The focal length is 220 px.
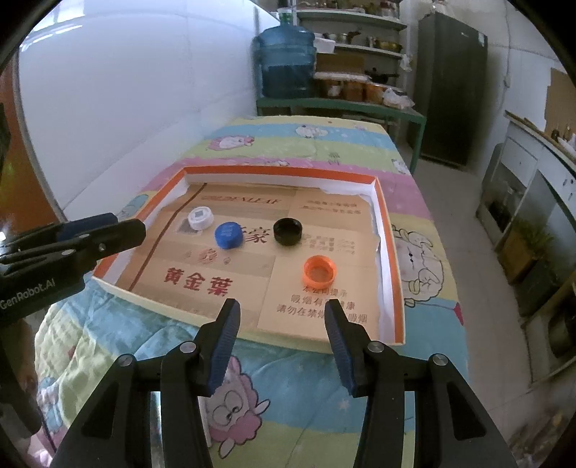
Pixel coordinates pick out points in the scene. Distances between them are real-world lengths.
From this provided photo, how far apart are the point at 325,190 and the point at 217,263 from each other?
0.587ft

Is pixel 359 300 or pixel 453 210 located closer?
pixel 359 300

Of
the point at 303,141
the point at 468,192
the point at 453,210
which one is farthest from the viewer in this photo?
the point at 468,192

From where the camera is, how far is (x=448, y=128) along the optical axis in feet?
4.472

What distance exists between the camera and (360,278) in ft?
0.662

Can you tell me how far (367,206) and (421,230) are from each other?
80mm

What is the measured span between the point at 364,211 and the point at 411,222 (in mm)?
69

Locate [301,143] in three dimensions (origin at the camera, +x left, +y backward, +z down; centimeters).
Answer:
(-3.9, -44.3, -22.0)

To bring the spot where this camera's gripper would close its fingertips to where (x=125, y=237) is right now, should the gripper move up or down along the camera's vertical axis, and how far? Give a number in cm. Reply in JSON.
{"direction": "up", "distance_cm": 4.2}

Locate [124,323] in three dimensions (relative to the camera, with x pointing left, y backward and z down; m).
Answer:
(0.160, -0.171, 0.078)

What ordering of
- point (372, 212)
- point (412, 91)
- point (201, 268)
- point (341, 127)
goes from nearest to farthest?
point (201, 268) < point (372, 212) < point (341, 127) < point (412, 91)

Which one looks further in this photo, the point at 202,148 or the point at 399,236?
the point at 202,148

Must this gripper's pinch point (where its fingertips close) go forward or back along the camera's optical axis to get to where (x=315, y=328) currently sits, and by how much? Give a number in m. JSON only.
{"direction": "forward", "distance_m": 0.042}

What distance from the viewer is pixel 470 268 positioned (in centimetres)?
80.4

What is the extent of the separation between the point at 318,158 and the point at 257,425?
40.4cm

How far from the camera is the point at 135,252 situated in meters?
0.234

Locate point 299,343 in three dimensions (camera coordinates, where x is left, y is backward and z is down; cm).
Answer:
(-1.1, -14.7, 6.9)

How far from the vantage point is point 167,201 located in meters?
0.296

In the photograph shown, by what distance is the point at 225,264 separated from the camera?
0.713 ft

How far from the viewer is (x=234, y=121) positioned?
0.649m

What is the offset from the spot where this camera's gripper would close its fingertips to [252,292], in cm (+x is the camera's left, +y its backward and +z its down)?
(3.0, -6.7, 0.6)

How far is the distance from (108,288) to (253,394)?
7.18 inches

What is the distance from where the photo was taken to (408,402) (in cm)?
12.0

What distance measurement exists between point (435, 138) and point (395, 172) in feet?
5.922

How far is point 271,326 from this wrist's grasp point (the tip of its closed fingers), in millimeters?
55

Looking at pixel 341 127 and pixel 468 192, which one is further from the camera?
pixel 468 192

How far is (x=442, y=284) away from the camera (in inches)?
7.49
